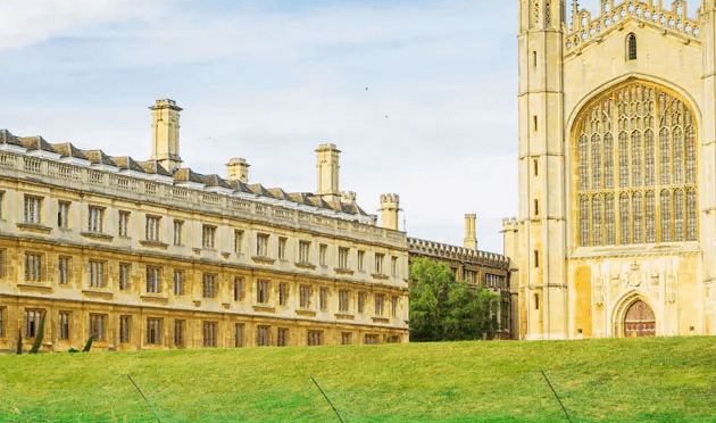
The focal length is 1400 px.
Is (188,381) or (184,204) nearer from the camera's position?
(188,381)

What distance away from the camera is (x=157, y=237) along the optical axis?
69010 millimetres

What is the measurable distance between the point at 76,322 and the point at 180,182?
54.0 feet

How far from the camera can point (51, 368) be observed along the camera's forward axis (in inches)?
1686

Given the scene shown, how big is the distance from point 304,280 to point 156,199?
41.9ft

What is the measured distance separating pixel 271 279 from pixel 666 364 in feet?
139

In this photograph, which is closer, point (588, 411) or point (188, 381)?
point (588, 411)

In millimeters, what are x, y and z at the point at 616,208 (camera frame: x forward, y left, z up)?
(71757, -13215, 138)

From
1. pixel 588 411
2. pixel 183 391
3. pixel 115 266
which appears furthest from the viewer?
pixel 115 266

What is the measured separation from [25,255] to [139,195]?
8.12 meters

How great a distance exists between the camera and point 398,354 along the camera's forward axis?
4089 centimetres

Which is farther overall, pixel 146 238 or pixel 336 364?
pixel 146 238

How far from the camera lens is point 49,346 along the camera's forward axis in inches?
2423

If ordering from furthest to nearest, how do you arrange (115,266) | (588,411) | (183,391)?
(115,266) > (183,391) > (588,411)

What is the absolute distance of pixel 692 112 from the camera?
230ft

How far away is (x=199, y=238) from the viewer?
71430 millimetres

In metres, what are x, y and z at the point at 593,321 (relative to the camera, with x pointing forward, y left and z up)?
(71.71, -12.08, -5.62)

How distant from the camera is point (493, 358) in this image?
38.6m

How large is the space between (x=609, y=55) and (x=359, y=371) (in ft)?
123

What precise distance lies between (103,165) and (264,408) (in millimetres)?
40627

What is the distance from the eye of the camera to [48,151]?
233 ft

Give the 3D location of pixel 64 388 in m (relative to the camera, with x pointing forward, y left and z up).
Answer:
(39.94, 8.47, -5.09)

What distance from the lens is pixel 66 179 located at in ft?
210
